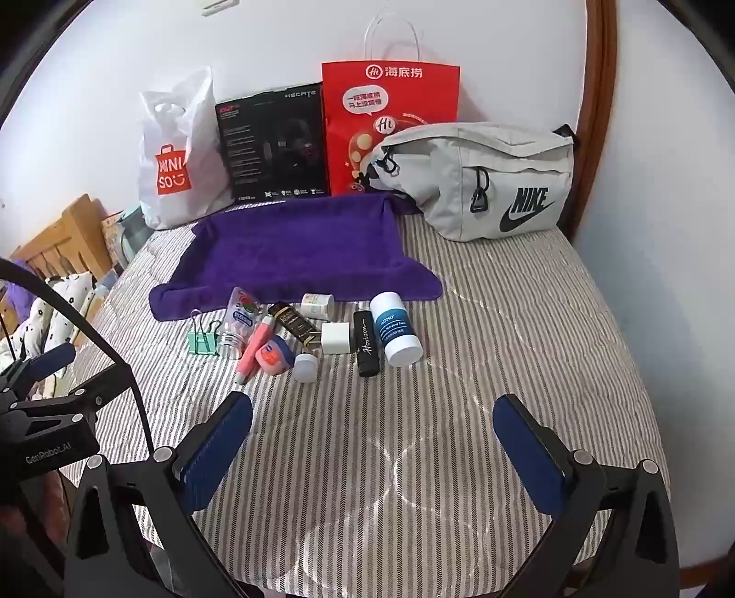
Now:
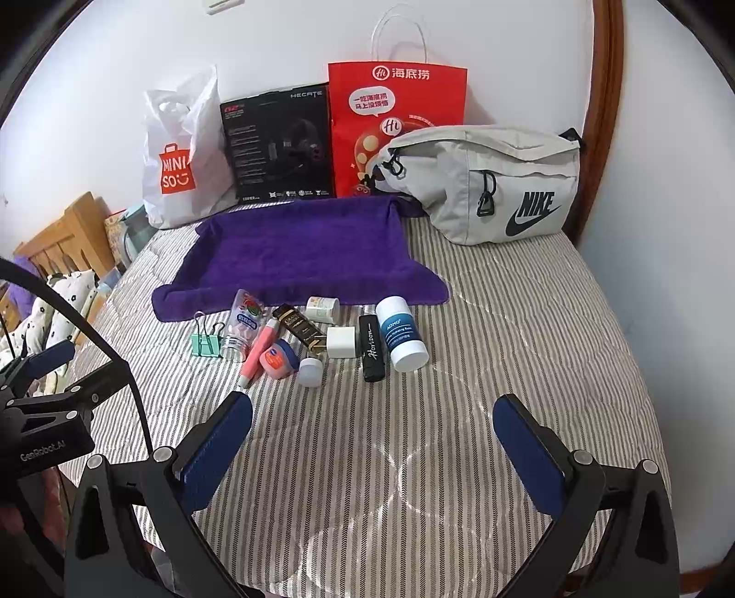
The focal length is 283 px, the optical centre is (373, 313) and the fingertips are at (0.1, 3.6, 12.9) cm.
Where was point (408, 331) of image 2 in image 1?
[402, 325]
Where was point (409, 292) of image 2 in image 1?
[404, 288]
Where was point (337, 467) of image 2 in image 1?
[332, 462]
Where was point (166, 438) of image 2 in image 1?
[163, 437]
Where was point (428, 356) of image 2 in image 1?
[422, 351]
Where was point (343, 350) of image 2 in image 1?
[338, 346]
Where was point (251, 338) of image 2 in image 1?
[247, 335]
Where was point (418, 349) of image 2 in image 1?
[412, 343]
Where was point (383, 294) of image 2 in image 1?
[377, 290]
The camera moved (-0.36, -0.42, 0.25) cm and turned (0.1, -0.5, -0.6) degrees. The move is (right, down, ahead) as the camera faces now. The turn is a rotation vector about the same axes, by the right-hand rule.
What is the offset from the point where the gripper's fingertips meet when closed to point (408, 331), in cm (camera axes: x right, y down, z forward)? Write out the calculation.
Match in image 1: (402, 325)
Lens distortion: small
Without the rotation = (402, 325) rotated by (-0.1, 0.5, 0.6) degrees = (404, 326)
Shift in y = 326 − 331 = -5 px, too small to triangulate
Estimated depth ≈ 27.2 cm
Right of the camera = (x − centre x) × depth ÷ focal length = (408 − 373) × 27.2 ÷ 283 = 3.4 cm
Down from the camera = (y − centre y) × depth ÷ focal length = (331 − 313) × 27.2 ÷ 283 = 1.7 cm
From the fingertips = (right, down, depth) − fingertips = (3.4, 1.7, 27.2) − (0.1, 3.6, 12.9) = (3.3, -1.9, 14.3) cm
Would closing now pinch that exact spot? no
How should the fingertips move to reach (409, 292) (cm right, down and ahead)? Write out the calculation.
Match in image 1: (404, 288)
Lens distortion: small
Without the rotation = (404, 288) rotated by (-0.1, 0.5, 0.6) degrees = (407, 289)
Shift in y = 289 − 292 = -3 px, too small to triangulate
Estimated depth ≈ 32.9 cm
Right of the camera = (x − centre x) × depth ÷ focal length = (409 − 373) × 32.9 ÷ 283 = 4.2 cm
Down from the camera = (y − centre y) × depth ÷ focal length = (292 − 313) × 32.9 ÷ 283 = -2.4 cm
From the fingertips = (right, down, depth) − fingertips = (4.2, -2.4, 32.9) − (0.1, 3.6, 12.9) = (4.1, -6.0, 20.0) cm
Would closing now pinch that exact spot? no
